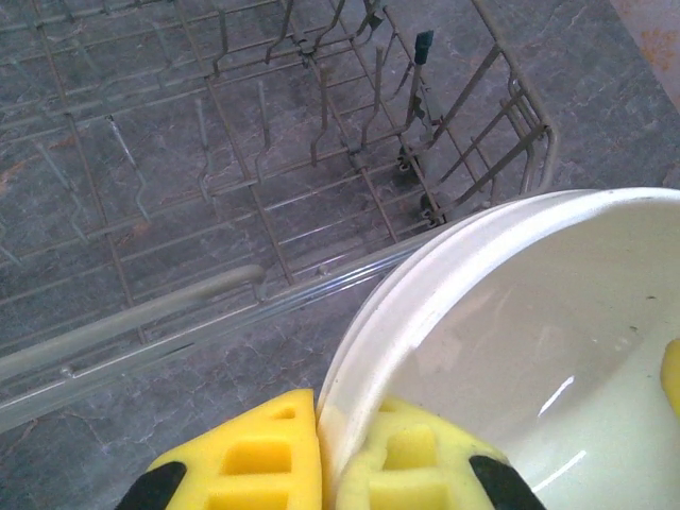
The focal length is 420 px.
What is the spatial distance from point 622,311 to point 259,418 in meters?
0.10

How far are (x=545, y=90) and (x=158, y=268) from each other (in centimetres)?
41.7

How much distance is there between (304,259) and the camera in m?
0.35

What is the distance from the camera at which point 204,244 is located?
0.34 m

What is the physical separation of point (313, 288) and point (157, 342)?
0.224 feet

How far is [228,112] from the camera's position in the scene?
0.38 meters

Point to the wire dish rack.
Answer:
[266,159]

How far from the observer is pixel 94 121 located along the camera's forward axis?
354 mm

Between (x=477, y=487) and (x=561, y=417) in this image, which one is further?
(x=561, y=417)

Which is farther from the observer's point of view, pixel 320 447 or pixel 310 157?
pixel 310 157

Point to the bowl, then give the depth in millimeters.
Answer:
(531, 319), 118 millimeters

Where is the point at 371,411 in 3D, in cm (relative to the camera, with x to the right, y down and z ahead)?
(0.6, 2.4, 6.5)

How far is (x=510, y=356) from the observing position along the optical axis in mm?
121

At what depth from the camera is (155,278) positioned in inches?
12.88

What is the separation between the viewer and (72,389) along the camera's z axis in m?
0.16

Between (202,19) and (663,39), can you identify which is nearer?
(202,19)

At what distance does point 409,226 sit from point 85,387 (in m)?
0.27

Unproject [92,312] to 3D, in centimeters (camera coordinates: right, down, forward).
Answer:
(-18.3, 4.3, 31.4)

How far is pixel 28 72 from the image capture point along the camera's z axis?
1.182ft
